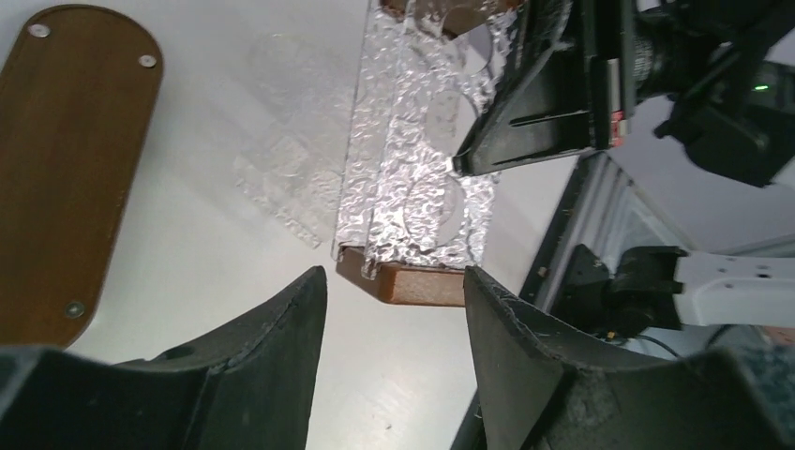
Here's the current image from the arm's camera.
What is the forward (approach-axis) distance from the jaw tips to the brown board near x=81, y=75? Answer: 22.7 centimetres
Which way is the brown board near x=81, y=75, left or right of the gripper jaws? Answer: Left
